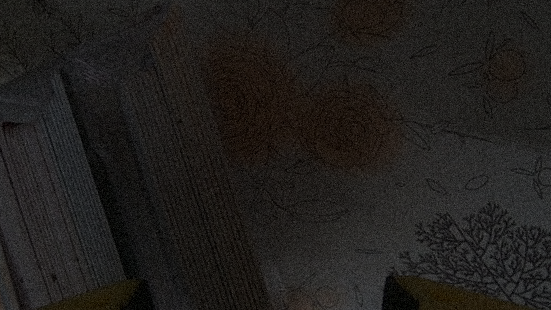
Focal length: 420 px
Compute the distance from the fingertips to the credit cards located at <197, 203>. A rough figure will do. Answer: Around 3 cm, I'd say.
